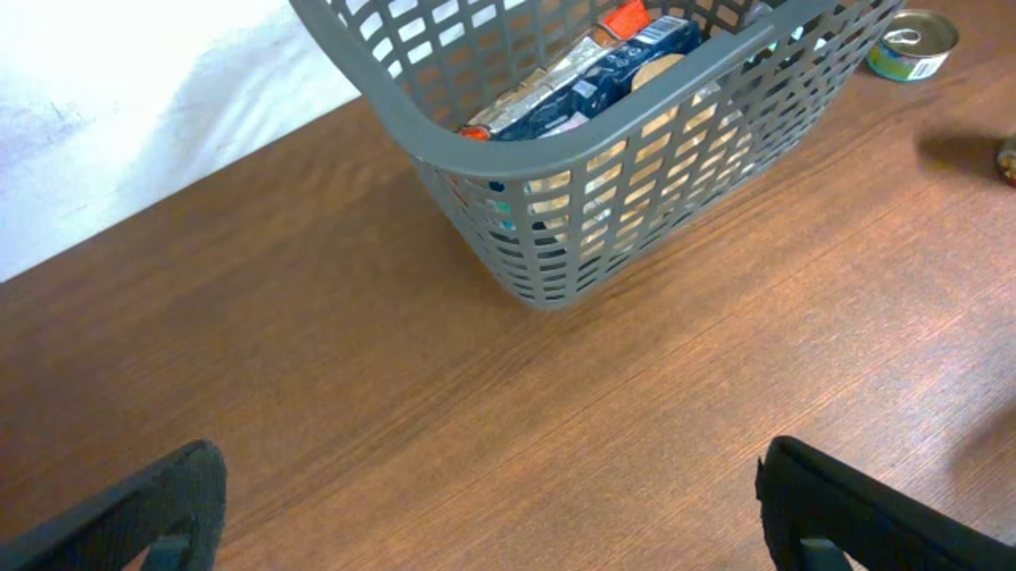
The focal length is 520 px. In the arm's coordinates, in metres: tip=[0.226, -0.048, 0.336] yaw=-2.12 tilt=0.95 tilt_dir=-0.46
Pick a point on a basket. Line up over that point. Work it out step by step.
Basket: pixel (421, 40)
Where the gripper would land: (561, 537)
Gap right in the image ≈ -0.103 m
Gap up in the image ≈ 0.389 m
Image right, in the arm's axes = (cos(yaw), sin(yaw)) = (cos(-2.12), sin(-2.12)) = (-0.522, -0.853)
Image up, in the arm's axes = (-sin(yaw), cos(yaw)) = (0.853, -0.522)
Move = gap right · image right + gap up · image up = -0.103 · (-0.522, -0.853) + 0.389 · (0.853, -0.522) = (0.386, -0.115) m
Goal = tip + move = (0.226, -0.048) + (0.386, -0.115) = (0.612, -0.163) m
Distance to move = √(0.386² + (-0.115)²) = 0.403 m
Lined up before the move (within 0.02 m)? 0.403 ≥ 0.02, so no
